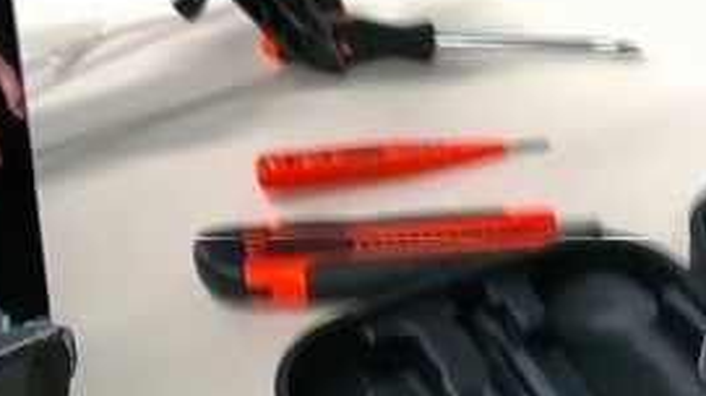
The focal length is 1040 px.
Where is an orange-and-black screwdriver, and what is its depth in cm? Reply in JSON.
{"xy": [368, 160], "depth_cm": 41.6}
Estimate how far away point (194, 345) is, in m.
0.37
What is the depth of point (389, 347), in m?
0.33
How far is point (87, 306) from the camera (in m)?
0.39
